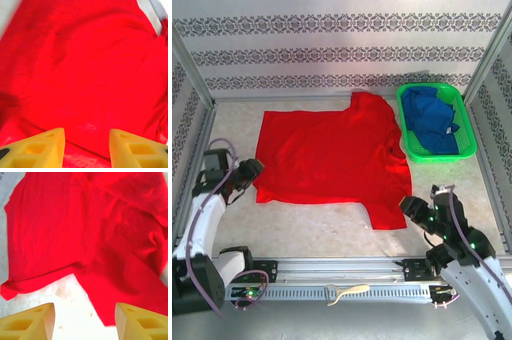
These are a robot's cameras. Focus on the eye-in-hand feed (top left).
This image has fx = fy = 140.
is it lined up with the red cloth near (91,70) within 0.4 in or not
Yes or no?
No
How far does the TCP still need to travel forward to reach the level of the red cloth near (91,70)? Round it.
Approx. 0.19 m
